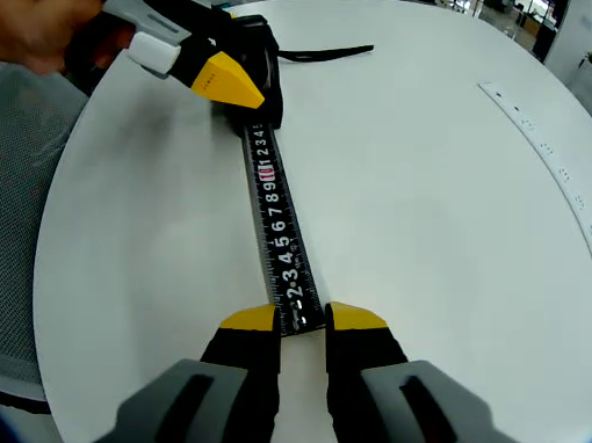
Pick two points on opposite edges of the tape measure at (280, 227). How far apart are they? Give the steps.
Actual size ≈ 2.3 cm
Endpoints: (257, 234), (297, 223)
Size in pixels = √((297 - 257)² + (234 - 223)²) = 41 px
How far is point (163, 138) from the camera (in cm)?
19.6
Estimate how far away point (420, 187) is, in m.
0.167
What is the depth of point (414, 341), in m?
0.111
